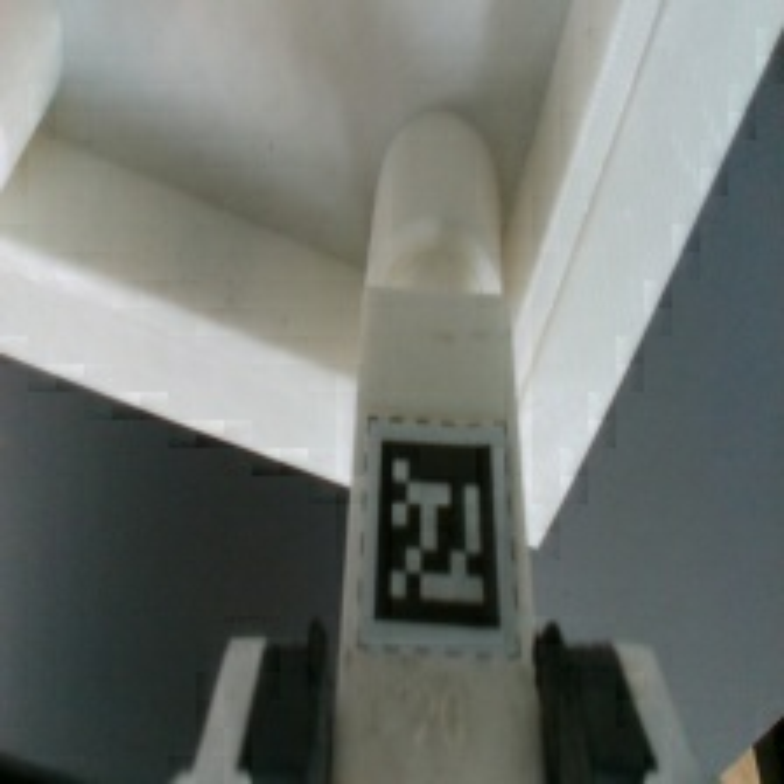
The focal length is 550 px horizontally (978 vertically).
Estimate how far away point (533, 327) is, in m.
0.130
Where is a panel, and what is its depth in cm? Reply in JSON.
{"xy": [141, 316], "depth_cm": 14.1}
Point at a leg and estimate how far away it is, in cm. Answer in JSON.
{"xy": [439, 351], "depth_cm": 8.8}
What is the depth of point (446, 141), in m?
0.133
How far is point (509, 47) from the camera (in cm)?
12.9
